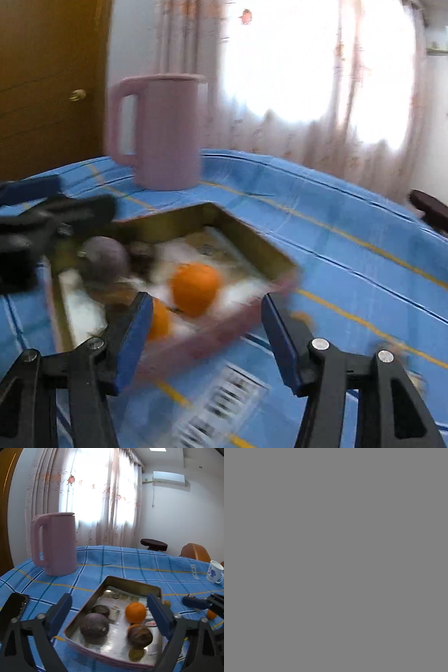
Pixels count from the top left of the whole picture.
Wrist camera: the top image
Operator: Distance of the orange at pixel (196, 288) from the lens?
Robot: 18.2 cm.
Operator: Between the orange at pixel (196, 288) and the purple fruit at pixel (107, 257), what's the distance?
Robot: 8.2 cm.
Operator: The tray at pixel (253, 236) and the purple fruit at pixel (107, 257): which of them is farther from the lens?
Robot: The tray.
Operator: Find the real distance, not the image one, between the tray at pixel (253, 236) and point (142, 333).
Robot: 16.9 cm.
Operator: Looking at this photo, what's the depth of point (48, 316)?
Robot: 15.9 cm.
Operator: which one is more distant point (142, 333) or point (390, 235)
Robot: Point (390, 235).
Operator: how far is point (218, 361) from point (164, 216) in real life
Robot: 16.5 cm.
Operator: What is the direct line distance between point (264, 192) and point (48, 316)?
Robot: 37.6 cm.
